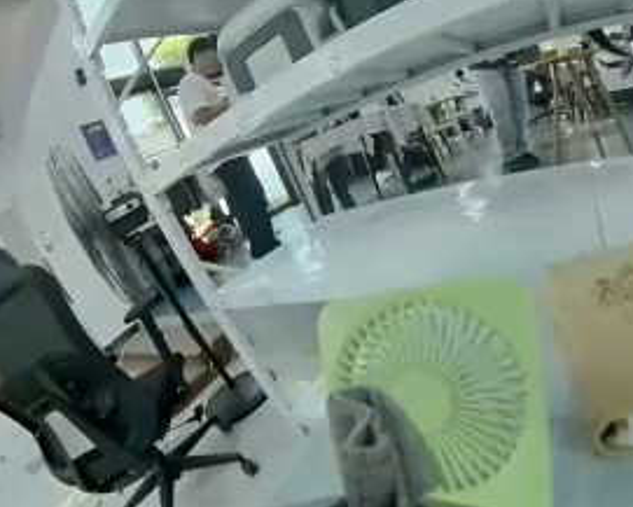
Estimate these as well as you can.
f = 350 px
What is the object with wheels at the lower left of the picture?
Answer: A black office chair.
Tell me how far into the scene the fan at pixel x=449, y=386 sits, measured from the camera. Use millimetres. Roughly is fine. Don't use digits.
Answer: One hundred sixty-eight millimetres.
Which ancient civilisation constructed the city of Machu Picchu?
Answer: Machu Picchu was constructed by the Inca civilisation in the fifteenth century.
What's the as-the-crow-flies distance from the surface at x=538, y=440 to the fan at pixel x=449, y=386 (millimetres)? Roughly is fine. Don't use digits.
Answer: Fifty-five millimetres.
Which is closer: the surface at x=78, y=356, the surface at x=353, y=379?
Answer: The surface at x=353, y=379.
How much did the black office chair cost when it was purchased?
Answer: The purchase price of the chair cannot be determined from the photo.
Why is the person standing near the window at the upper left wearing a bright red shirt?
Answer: The shirt worn by that person is not bright red but white or pale in colour.
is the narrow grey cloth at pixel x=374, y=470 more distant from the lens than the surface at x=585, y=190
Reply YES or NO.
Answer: NO.
